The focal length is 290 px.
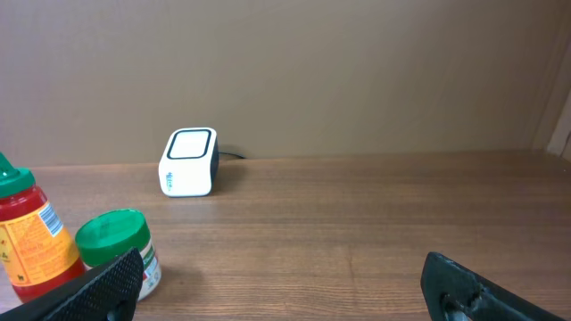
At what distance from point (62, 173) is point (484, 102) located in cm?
90.4

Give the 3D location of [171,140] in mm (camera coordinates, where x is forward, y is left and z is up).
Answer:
(541, 208, 36)

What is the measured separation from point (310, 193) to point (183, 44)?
369 mm

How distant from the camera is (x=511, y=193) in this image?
1.554 feet

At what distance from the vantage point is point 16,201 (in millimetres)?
257

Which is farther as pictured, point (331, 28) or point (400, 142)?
point (400, 142)

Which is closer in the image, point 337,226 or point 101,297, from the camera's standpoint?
point 101,297

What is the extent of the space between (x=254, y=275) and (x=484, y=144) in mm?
578

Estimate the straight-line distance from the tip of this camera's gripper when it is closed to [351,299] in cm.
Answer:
24.8

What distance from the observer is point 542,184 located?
496mm

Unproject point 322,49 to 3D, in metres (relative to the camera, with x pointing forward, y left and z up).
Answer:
(0.550, -0.076, 0.210)

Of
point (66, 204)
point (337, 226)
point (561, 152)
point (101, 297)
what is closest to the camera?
point (101, 297)

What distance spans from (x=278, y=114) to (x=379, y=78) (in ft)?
0.701

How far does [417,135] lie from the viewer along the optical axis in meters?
0.621

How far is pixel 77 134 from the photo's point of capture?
0.633 meters

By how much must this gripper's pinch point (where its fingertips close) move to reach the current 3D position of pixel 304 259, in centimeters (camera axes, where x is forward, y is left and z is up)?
(26.5, -2.7, -8.9)

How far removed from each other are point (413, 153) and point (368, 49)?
0.246m

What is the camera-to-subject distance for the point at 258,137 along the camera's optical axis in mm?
631

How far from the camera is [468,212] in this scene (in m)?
0.433

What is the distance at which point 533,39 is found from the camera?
53.6 cm

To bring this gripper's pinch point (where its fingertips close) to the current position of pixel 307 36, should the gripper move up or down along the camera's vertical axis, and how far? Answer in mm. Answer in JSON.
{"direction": "up", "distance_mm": 266}

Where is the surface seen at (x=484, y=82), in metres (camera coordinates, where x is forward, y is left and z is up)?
(0.570, -0.400, 0.153)

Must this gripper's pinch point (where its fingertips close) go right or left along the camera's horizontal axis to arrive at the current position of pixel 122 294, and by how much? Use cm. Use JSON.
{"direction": "left", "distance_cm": 4.6}

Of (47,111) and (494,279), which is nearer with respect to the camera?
(494,279)

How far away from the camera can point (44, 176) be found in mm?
614

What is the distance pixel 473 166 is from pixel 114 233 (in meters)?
0.616

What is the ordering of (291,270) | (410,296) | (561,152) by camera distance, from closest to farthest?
1. (410,296)
2. (291,270)
3. (561,152)
